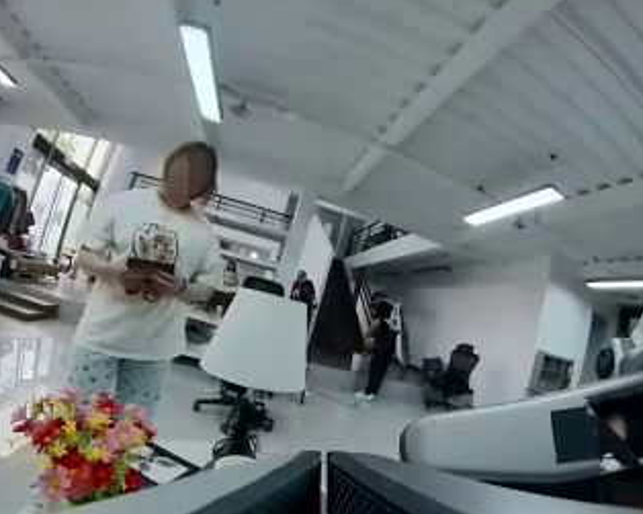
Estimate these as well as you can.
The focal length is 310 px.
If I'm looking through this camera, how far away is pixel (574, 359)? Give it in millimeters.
About 4002 millimeters
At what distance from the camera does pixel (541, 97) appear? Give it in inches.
About 74.0 inches
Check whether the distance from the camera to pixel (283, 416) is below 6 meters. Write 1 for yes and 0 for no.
1
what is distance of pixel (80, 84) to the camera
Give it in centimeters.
About 283.2 centimeters
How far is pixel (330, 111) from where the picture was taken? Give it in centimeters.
About 286.6 centimeters
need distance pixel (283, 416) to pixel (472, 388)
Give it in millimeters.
About 3374 millimeters
